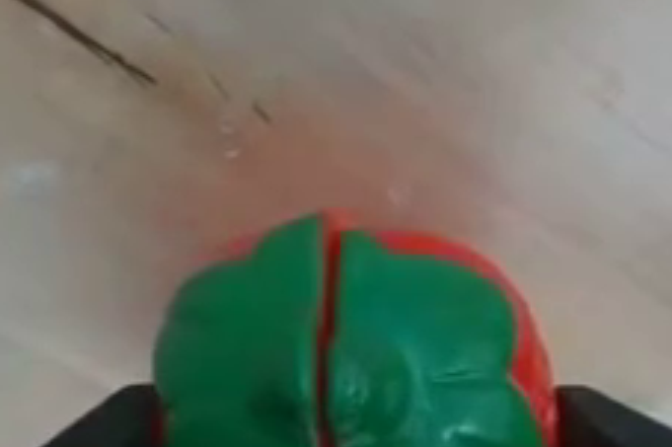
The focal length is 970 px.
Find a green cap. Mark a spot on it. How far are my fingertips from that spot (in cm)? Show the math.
Where the fingertips would meet: at (382, 422), depth: about 10.9 cm
Green cap: at (353, 421), depth: about 9.0 cm
Ahead = object depth - fingertip depth = 9.0 - 10.9 = -1.9 cm
Right of the fingertips: about -0.4 cm
Down from the fingertips: about -0.3 cm
Distance = sqrt(ahead^2 + right^2 + down^2) = sqrt((-1.9)^2 + (-0.4)^2 + (-0.3)^2) = 2.0 cm
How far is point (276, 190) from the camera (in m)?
0.11
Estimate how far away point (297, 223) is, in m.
0.10
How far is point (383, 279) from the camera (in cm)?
9.5
